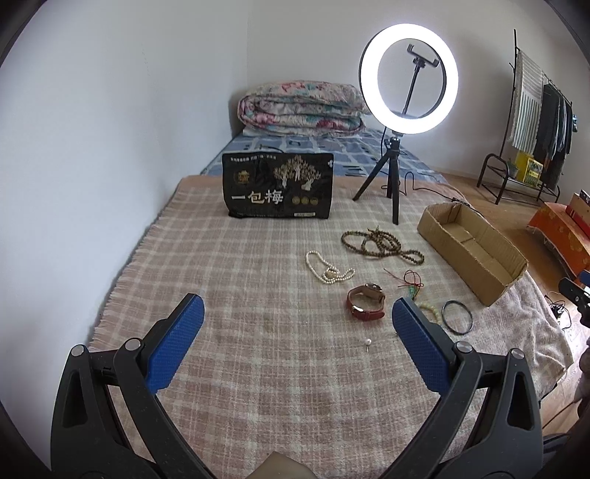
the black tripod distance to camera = 18.8 inches
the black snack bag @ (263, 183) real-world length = 9.2 inches
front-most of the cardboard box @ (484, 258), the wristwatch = The wristwatch
